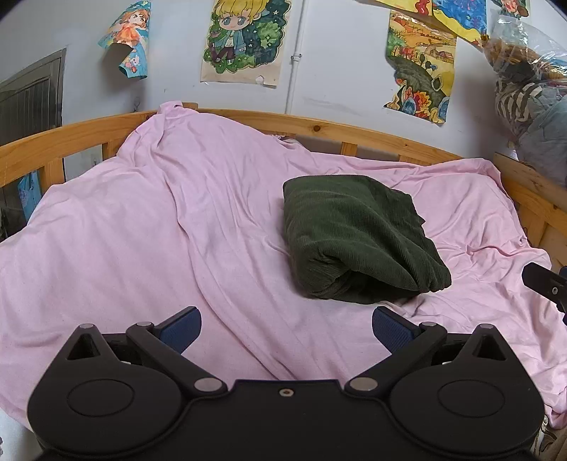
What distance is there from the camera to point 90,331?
0.251 ft

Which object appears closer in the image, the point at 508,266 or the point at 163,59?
the point at 508,266

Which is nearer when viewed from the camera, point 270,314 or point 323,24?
point 270,314

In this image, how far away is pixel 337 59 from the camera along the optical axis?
69.0 centimetres

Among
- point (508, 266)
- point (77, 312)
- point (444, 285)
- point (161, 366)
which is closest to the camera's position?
point (161, 366)

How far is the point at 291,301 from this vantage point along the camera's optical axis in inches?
13.55

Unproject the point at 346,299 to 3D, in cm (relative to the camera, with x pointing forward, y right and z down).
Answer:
(36.4, 8.0, 7.4)

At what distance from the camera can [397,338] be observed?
0.108 meters

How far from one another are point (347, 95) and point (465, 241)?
1.828ft

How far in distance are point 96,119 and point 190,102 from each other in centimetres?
42.5

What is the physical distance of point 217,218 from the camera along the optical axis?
0.435 m

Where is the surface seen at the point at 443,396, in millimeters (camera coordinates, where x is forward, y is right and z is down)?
(50, 38, 37)

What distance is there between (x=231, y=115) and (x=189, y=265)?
1.855 feet

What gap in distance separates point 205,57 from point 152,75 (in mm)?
205

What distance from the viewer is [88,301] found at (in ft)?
0.723

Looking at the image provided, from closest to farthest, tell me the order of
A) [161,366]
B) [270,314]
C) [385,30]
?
[161,366] < [270,314] < [385,30]

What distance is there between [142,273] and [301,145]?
574 millimetres

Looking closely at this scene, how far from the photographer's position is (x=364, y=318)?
1.115 ft

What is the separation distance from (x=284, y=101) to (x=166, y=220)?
0.594 metres

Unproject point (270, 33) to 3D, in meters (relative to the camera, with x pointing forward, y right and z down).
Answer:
(0.653, -0.056, -0.664)

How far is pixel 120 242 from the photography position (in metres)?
0.296

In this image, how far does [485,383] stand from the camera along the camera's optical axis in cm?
5.1

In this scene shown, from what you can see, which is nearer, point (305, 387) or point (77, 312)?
point (305, 387)
